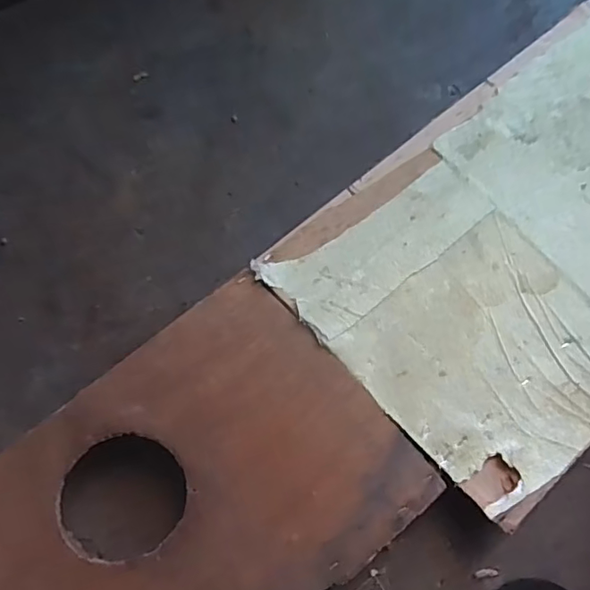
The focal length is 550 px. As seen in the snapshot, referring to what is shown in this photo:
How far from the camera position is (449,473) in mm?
524

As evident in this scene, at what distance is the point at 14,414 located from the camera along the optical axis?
66.0 cm

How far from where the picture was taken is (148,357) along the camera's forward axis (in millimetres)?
614

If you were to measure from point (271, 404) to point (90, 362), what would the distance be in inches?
9.01

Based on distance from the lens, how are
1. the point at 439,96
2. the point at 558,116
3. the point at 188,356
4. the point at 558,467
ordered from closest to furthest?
the point at 558,467 < the point at 188,356 < the point at 558,116 < the point at 439,96

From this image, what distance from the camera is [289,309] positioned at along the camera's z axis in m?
0.613

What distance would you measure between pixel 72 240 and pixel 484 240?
504 millimetres

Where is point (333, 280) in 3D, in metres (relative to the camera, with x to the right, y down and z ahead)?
(0.048, -0.012, 0.625)

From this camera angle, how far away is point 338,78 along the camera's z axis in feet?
2.707

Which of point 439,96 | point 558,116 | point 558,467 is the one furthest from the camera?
point 439,96

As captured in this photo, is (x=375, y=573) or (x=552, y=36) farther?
(x=552, y=36)

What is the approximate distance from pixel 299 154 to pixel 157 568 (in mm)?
531

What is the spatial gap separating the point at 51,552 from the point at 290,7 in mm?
785

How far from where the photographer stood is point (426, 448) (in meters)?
0.538

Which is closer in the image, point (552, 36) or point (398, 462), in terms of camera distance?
point (398, 462)

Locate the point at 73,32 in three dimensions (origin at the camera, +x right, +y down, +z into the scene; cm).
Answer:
(-29.1, -34.5, 88.0)

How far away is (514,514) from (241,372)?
31.5cm

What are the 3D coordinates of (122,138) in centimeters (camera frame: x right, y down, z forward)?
(-21.7, -19.6, 81.4)

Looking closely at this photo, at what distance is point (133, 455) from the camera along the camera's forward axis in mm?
600

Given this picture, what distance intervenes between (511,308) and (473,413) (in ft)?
0.423

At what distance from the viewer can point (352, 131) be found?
780mm

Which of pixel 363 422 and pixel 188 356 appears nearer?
pixel 363 422

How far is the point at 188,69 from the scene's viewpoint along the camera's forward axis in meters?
0.852
